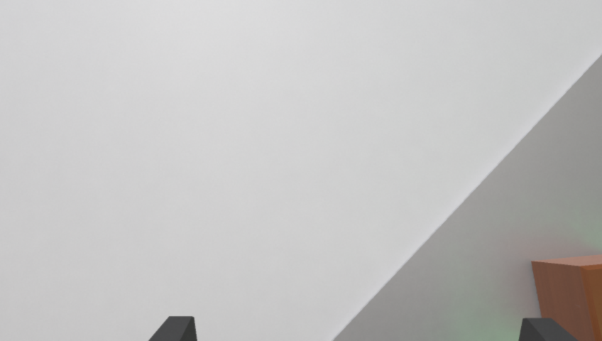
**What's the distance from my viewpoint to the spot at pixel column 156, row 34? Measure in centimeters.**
The distance between the lens and the spot at pixel column 156, row 34 is 15.0 centimeters.

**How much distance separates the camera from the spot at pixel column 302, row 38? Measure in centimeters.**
From where the picture was taken, the spot at pixel column 302, row 38 is about 14.8 centimeters away.

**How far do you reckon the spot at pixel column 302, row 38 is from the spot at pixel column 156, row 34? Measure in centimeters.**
The 3D distance between the spot at pixel column 302, row 38 and the spot at pixel column 156, row 34 comes to 5.7 centimeters.

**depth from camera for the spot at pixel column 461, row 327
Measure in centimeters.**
The camera is separated from the spot at pixel column 461, row 327 by 12.7 centimeters.

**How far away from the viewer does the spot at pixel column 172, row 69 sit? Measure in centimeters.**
The depth of the spot at pixel column 172, row 69 is 14.7 centimeters.

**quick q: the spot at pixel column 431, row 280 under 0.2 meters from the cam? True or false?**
True.

